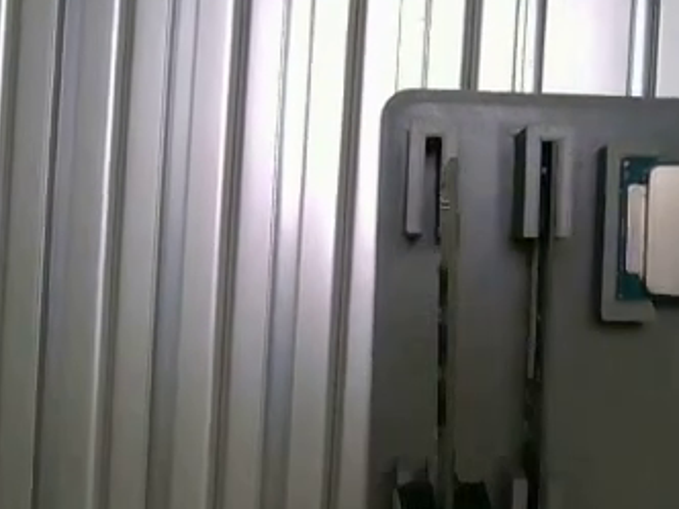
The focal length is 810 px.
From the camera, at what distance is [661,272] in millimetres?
252

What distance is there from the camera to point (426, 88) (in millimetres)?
272

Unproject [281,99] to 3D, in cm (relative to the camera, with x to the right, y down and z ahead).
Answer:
(-2.0, -5.4, 28.2)

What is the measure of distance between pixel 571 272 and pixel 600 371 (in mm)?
34

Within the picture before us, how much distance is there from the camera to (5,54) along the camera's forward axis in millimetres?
286

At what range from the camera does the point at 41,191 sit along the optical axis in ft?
0.933

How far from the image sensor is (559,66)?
0.274 metres

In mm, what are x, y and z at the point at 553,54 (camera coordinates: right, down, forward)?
(74, -69, 275)

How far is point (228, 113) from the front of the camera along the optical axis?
0.282 meters

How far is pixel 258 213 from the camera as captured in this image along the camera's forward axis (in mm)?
281

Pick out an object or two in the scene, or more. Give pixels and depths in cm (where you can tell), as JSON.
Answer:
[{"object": "grey holder tray", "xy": [641, 426], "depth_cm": 26.4}, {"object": "ram", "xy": [442, 321]}]

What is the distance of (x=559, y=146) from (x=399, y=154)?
2.15 inches

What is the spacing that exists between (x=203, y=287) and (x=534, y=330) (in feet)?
0.372

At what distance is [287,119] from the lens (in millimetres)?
281

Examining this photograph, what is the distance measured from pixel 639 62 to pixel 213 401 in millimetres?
189

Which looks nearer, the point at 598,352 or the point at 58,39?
the point at 598,352
